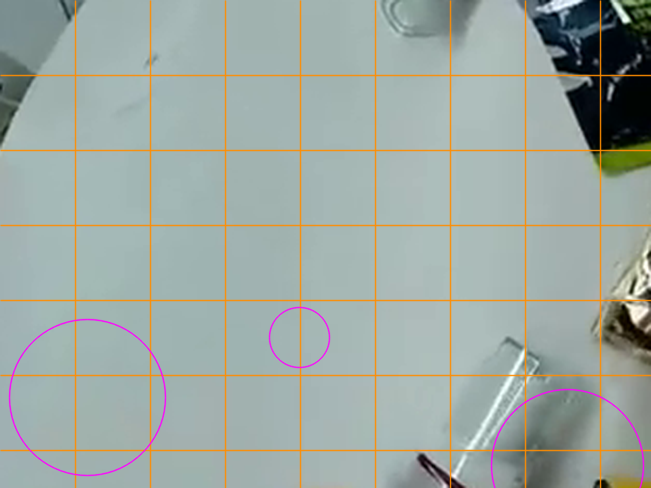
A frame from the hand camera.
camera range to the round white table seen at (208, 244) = 20.8 centimeters.
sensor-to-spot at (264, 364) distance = 16.9 centimeters.
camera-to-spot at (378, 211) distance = 16.6 centimeters.
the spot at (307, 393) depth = 15.5 centimeters.
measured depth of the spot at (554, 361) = 11.6 centimeters.
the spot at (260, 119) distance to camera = 22.2 centimeters.
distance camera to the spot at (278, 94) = 22.3 centimeters.
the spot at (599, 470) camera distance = 9.7 centimeters.
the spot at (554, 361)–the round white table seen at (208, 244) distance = 16.0 centimeters.
